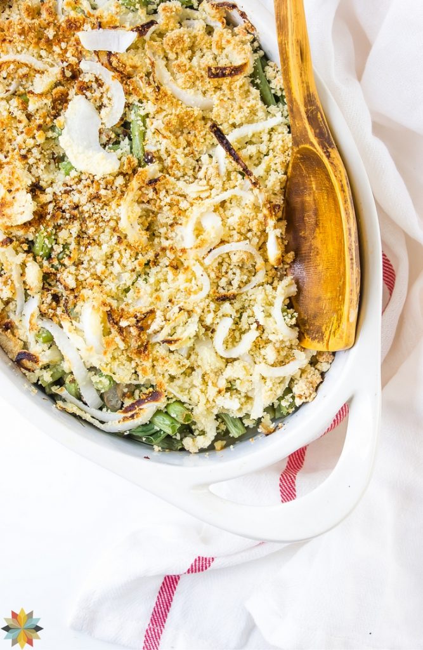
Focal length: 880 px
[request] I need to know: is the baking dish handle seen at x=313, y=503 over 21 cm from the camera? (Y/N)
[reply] Y
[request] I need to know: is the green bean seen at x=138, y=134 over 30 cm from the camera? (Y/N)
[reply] Y
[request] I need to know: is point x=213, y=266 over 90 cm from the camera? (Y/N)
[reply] N
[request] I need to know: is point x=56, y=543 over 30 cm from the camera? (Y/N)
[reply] Y
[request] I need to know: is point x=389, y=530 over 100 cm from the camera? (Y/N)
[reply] N
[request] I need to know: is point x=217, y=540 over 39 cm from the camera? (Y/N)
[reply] Y
